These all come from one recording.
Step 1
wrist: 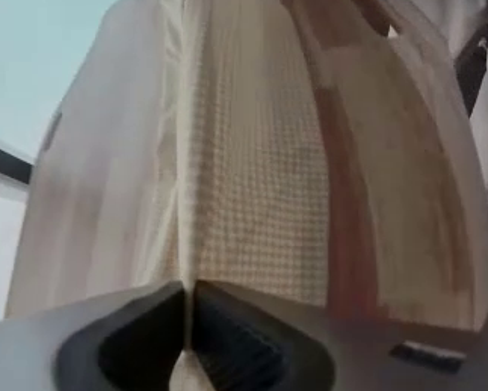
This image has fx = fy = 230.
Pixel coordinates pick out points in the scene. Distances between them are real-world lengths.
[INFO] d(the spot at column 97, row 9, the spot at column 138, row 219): 149.0 centimetres
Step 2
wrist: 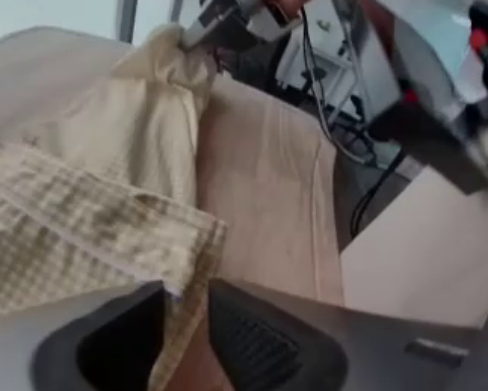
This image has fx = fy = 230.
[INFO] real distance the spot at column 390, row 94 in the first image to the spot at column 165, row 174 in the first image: 25.8 centimetres
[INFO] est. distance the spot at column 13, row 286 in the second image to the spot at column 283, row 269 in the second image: 20.6 centimetres
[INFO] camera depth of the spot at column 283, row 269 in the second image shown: 21.0 centimetres
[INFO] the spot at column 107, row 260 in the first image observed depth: 24.9 centimetres
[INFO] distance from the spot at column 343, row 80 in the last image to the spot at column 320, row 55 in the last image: 44.0 centimetres
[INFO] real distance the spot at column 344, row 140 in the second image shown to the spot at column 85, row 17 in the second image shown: 267.5 centimetres
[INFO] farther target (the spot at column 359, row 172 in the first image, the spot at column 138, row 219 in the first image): the spot at column 138, row 219 in the first image
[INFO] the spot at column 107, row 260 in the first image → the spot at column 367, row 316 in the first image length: 27.6 centimetres
